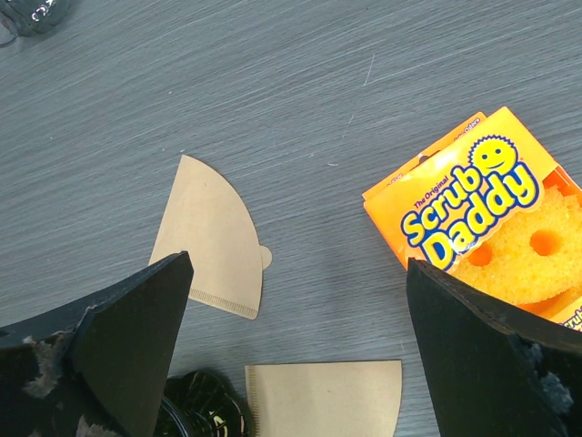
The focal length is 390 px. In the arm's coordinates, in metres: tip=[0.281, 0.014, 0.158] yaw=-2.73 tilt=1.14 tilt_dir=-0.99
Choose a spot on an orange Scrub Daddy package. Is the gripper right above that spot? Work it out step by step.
Orange Scrub Daddy package: at (515, 228)
Spot straight below the gripper: (370, 287)
Offset right in the picture ≈ 0.092 m
Offset up in the picture ≈ 0.028 m
Picture right, in the arm's axes = (cos(yaw), sin(yaw)) = (cos(-2.73), sin(-2.73)) = (-0.916, -0.400)
Picture up, in the arm's axes = (-sin(yaw), cos(yaw)) = (0.400, -0.916)
Move = offset right · picture right + offset up · picture up = 0.092 · (-0.916, -0.400) + 0.028 · (0.400, -0.916) = (-0.073, -0.062) m
Target = tip + move = (0.281, 0.014) + (-0.073, -0.062) = (0.208, -0.048) m
Distance to move = √((-0.073)² + (-0.062)²) = 0.096 m
Lined up (within 0.02 m)? 0.096 ≥ 0.02, so no
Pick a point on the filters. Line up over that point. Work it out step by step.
Filters: at (211, 235)
Spot straight below the gripper: (370, 287)
Offset right in the picture ≈ -0.132 m
Offset up in the picture ≈ 0.045 m
Picture right, in the arm's axes = (cos(yaw), sin(yaw)) = (cos(-2.73), sin(-2.73)) = (-0.916, -0.400)
Picture up, in the arm's axes = (-sin(yaw), cos(yaw)) = (0.400, -0.916)
Move = offset right · picture right + offset up · picture up = -0.132 · (-0.916, -0.400) + 0.045 · (0.400, -0.916) = (0.139, 0.012) m
Target = tip + move = (0.281, 0.014) + (0.139, 0.012) = (0.420, 0.026) m
Distance to move = √(0.139² + 0.012²) = 0.140 m
Lined up to begin with (within 0.02 m)? 0.140 ≥ 0.02, so no
